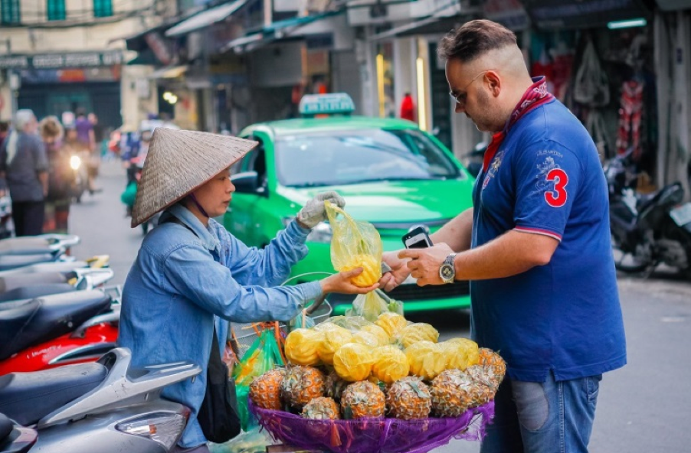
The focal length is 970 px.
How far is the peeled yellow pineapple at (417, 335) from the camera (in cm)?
327.1
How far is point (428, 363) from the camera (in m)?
2.98
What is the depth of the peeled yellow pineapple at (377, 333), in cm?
327.3
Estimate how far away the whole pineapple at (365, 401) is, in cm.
281.6
